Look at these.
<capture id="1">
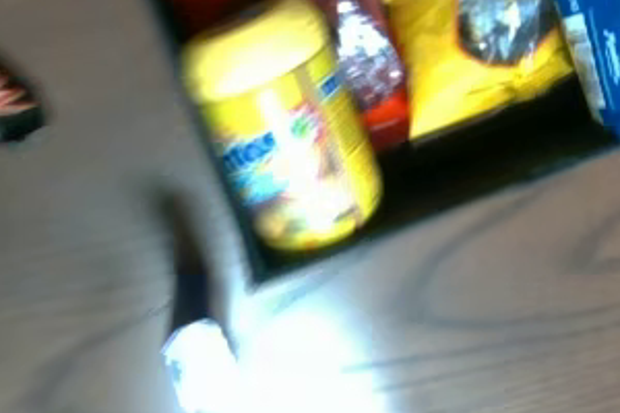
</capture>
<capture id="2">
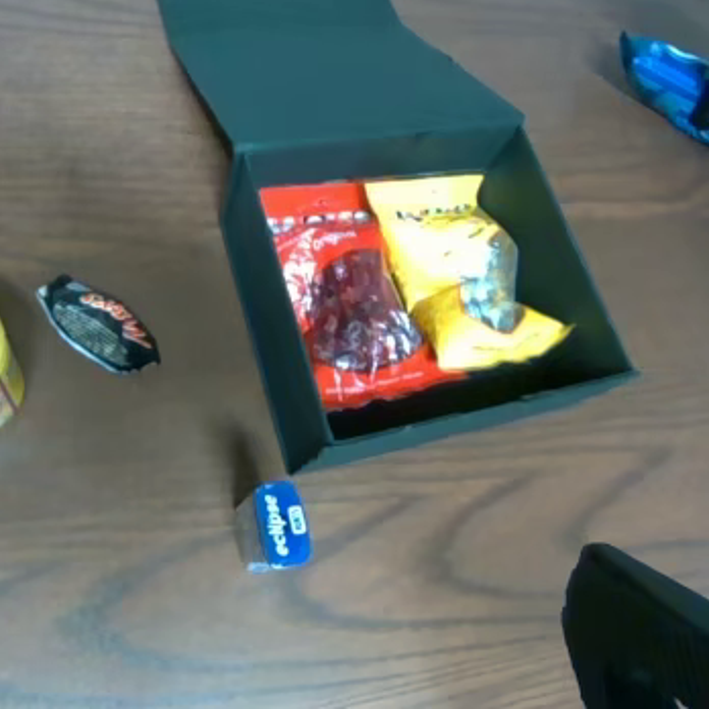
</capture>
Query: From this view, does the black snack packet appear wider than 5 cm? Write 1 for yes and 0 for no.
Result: 0
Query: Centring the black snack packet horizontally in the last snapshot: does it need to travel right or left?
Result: right
